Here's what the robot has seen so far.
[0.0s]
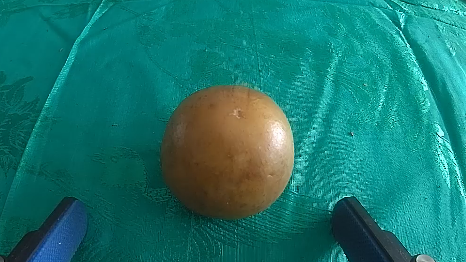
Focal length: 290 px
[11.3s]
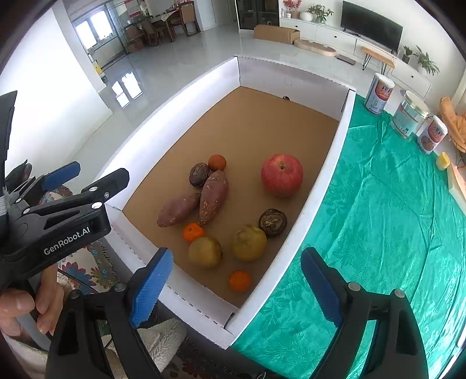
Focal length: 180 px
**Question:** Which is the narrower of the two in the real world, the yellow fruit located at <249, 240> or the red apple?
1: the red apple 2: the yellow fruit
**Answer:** 2: the yellow fruit

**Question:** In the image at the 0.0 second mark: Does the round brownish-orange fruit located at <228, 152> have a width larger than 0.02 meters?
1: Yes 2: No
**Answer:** 1: Yes

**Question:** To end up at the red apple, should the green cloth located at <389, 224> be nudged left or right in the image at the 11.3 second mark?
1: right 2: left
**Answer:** 2: left

